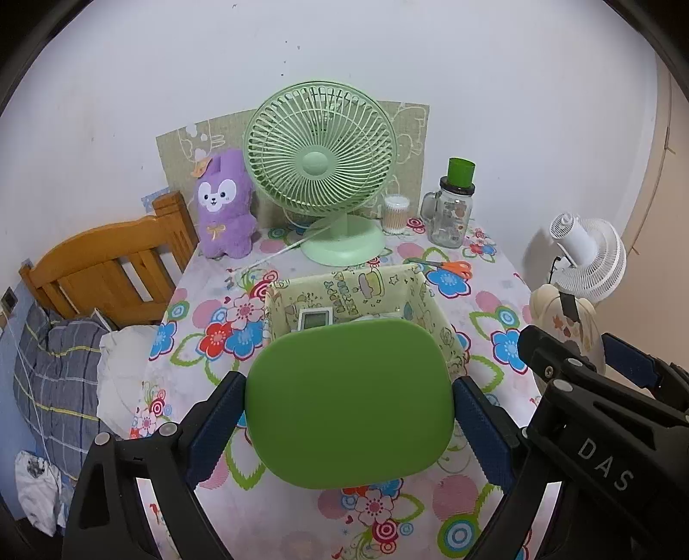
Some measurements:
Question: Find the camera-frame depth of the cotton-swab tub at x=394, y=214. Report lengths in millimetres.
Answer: approximately 531 millimetres

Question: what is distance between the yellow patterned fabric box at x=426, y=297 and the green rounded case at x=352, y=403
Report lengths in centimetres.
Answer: approximately 22.7 centimetres

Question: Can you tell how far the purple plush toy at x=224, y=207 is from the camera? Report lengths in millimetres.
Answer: approximately 451 millimetres

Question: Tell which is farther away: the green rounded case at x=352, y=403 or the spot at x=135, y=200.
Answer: the spot at x=135, y=200

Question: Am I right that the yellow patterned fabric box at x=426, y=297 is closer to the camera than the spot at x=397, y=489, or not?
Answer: no

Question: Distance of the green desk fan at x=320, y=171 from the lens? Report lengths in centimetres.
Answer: approximately 31.8 centimetres

